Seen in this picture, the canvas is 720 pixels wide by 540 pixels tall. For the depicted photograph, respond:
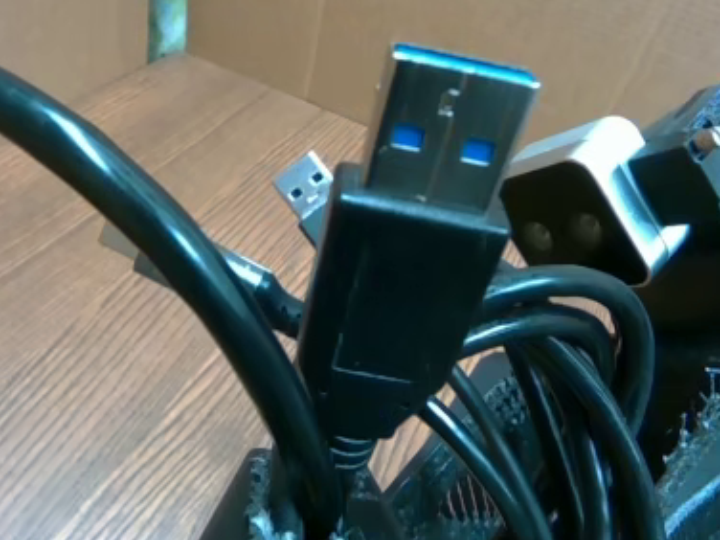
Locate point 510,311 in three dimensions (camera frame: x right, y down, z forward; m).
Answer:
(0.024, 0.007, 0.102)

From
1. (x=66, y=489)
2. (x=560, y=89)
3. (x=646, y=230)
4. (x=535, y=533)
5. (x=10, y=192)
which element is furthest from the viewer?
(x=560, y=89)

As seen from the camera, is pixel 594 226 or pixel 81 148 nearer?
pixel 81 148

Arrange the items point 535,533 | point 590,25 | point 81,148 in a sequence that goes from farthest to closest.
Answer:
point 590,25, point 535,533, point 81,148

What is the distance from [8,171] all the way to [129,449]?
14.70 inches

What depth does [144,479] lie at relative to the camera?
44.7 centimetres

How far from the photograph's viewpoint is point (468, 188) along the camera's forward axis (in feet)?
0.264

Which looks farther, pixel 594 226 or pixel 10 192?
pixel 10 192

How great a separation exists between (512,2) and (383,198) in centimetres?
72.5

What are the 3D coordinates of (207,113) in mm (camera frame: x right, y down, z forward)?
(-205, -209, 820)

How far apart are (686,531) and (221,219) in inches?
23.61

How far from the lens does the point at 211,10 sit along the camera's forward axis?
0.880 meters

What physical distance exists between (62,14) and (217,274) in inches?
30.17

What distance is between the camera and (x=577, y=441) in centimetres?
11.2

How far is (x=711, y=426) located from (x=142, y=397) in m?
0.443

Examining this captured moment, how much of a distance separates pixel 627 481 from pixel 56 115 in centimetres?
10.7

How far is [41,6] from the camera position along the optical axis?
663 millimetres

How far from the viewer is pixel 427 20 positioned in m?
0.765

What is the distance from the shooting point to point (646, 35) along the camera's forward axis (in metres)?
0.686

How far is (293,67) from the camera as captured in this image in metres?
0.878

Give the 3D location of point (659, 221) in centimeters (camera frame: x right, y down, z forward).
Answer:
(7.4, -1.2, 15.9)

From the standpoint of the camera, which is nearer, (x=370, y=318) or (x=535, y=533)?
(x=370, y=318)

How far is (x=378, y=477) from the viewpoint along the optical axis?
0.490 metres
